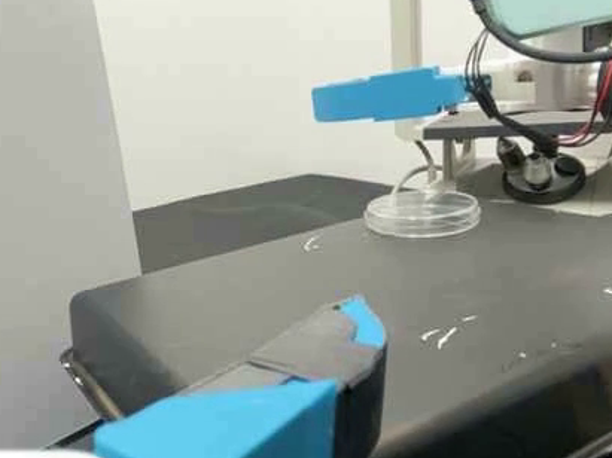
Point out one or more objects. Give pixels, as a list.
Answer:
- petri dish [423,214]

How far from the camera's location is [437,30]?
1.18m

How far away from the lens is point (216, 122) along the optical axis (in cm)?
137.8

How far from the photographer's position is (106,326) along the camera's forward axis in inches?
15.46

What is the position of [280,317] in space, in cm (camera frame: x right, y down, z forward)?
(-1.5, 5.1, 38.0)

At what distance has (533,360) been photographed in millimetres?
309

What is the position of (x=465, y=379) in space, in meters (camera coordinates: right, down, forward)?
(0.069, 0.066, 0.294)

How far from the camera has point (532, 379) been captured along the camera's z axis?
0.976 feet

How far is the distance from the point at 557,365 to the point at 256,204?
0.99 meters

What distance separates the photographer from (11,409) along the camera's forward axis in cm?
45.7

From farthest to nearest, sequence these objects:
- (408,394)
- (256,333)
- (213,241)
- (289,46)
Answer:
(289,46) → (213,241) → (256,333) → (408,394)

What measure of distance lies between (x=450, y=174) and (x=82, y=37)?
426 mm

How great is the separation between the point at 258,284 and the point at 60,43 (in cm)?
21.0

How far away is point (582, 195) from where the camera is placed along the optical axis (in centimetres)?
66.7

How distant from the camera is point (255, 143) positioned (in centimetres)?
145.0

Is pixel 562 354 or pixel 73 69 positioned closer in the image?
pixel 562 354

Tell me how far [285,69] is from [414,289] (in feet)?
3.72

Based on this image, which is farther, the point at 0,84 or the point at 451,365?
the point at 0,84
